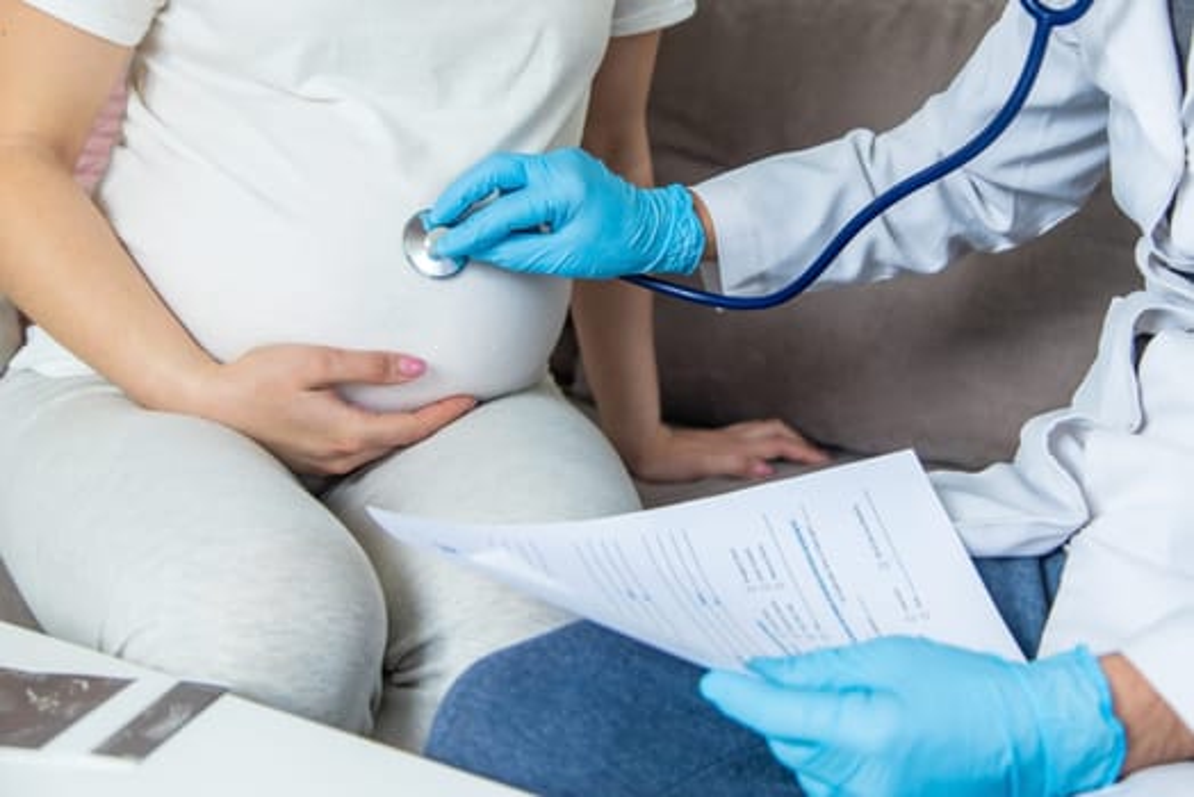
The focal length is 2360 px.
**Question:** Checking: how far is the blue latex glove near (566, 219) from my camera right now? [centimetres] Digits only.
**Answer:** 133.8

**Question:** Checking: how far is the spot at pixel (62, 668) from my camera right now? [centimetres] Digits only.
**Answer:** 107.4

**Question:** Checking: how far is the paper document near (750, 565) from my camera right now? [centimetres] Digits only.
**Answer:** 115.9

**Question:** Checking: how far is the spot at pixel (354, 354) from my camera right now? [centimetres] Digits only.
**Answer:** 131.1

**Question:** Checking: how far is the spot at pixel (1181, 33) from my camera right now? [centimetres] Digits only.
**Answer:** 124.0

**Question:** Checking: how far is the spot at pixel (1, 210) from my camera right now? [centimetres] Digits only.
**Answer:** 128.9

